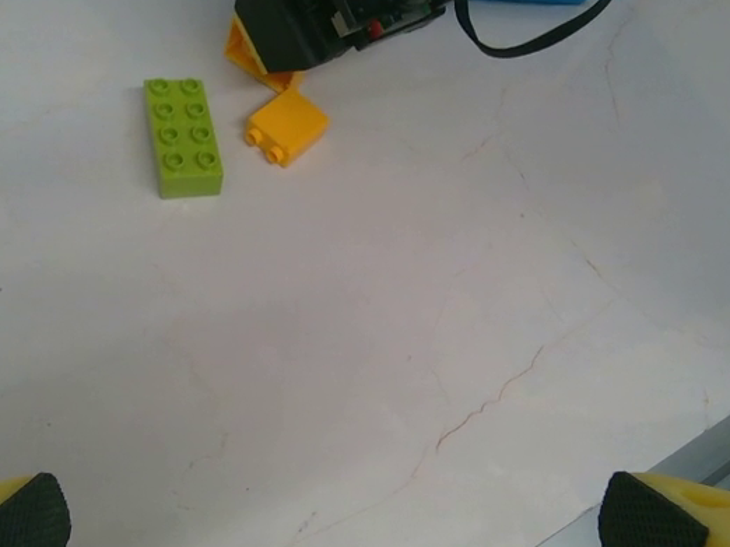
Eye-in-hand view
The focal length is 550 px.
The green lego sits 23 cm from the gripper's fingertips.
